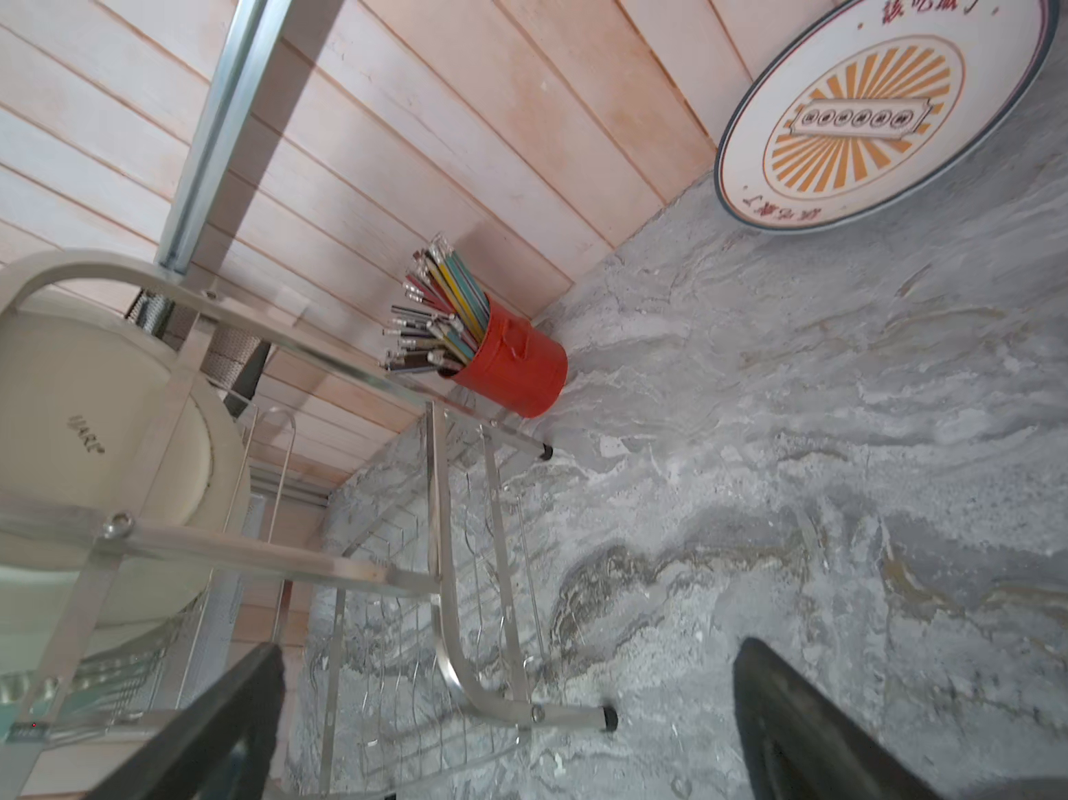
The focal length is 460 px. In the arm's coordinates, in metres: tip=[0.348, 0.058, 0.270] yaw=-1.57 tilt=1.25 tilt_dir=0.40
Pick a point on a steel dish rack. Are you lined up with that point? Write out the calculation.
Steel dish rack: pixel (467, 687)
Spot straight below the gripper: (877, 707)
Error right in the picture ≈ -0.172 m
Error up in the picture ≈ 0.013 m
Picture right, in the arm's axes = (cos(yaw), sin(yaw)) = (cos(-1.57), sin(-1.57)) = (0.001, -1.000)
Picture up, in the arm's axes = (-sin(yaw), cos(yaw)) = (1.000, 0.001)
Move = error right × picture right + error up × picture up = -0.172 × (0.001, -1.000) + 0.013 × (1.000, 0.001) = (0.013, 0.172) m
Goal = tip + move = (0.348, 0.058) + (0.013, 0.172) = (0.361, 0.230) m
Distance to move = √(0.013² + 0.172²) = 0.172 m
Lined up (within 0.02 m)? 0.172 ≥ 0.02, so no
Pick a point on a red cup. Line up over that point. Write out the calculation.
Red cup: pixel (513, 372)
Spot straight below the gripper: (877, 707)
Error right in the picture ≈ -0.195 m
Error up in the picture ≈ 0.281 m
Picture right, in the arm's axes = (cos(yaw), sin(yaw)) = (cos(-1.57), sin(-1.57)) = (0.001, -1.000)
Picture up, in the arm's axes = (-sin(yaw), cos(yaw)) = (1.000, 0.001)
Move = error right × picture right + error up × picture up = -0.195 × (0.001, -1.000) + 0.281 × (1.000, 0.001) = (0.281, 0.195) m
Goal = tip + move = (0.348, 0.058) + (0.281, 0.195) = (0.629, 0.253) m
Distance to move = √(0.281² + 0.195²) = 0.342 m
Lined up to begin with (within 0.02 m)? 0.342 ≥ 0.02, so no
